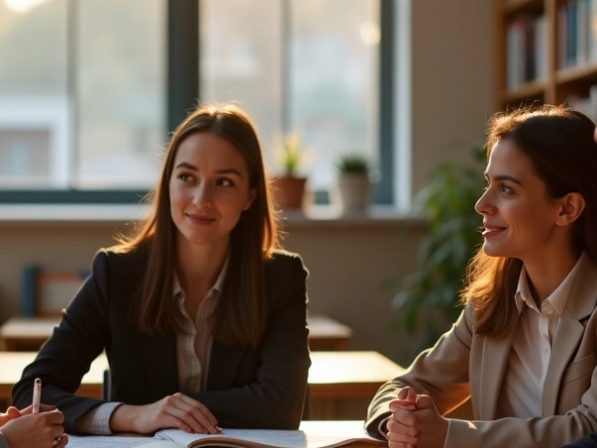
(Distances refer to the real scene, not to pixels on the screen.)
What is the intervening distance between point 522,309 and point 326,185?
3362 millimetres

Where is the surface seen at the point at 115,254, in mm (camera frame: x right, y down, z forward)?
(-382, 63, 2429)

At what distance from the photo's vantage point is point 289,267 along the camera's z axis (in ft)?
8.20

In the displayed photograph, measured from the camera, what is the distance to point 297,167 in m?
5.18

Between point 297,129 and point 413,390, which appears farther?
point 297,129

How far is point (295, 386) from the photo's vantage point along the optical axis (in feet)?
7.48

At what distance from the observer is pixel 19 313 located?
494 cm

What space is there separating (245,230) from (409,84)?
288cm

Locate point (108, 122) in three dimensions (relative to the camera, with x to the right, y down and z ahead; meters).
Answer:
(-0.88, -0.47, 5.42)

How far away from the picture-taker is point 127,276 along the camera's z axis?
241cm

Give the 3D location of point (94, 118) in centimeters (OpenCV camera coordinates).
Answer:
(-95, -49, 541)

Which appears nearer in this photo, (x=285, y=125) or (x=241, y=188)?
(x=241, y=188)

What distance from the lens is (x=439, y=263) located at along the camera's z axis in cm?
484

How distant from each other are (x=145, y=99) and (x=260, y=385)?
11.1 ft

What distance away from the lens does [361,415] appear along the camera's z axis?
5.14m

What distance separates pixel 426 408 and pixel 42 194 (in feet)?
12.4

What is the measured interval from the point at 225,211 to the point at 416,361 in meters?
0.50

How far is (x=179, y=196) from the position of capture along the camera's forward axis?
2.43 m

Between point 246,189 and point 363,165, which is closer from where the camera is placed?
point 246,189

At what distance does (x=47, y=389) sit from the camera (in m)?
2.18

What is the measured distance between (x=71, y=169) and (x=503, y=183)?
3.51 metres
